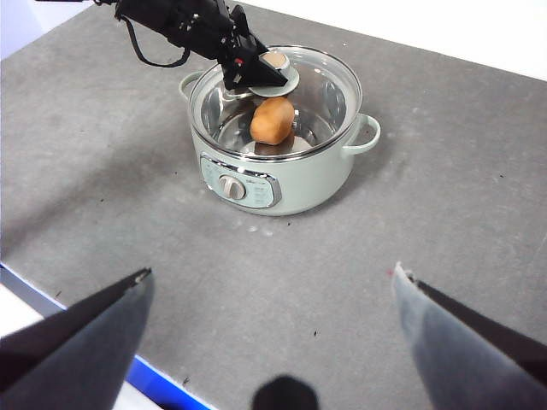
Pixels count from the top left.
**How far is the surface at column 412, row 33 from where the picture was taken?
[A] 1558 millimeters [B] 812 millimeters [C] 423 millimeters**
[B] 812 millimeters

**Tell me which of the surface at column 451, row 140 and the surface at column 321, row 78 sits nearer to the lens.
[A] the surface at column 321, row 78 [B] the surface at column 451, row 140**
[A] the surface at column 321, row 78

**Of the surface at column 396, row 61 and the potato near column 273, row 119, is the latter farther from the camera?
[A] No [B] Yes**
[A] No

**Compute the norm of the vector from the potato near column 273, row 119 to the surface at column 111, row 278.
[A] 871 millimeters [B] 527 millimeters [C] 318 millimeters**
[C] 318 millimeters

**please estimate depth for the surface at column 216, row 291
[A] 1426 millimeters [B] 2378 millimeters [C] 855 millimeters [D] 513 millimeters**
[D] 513 millimeters

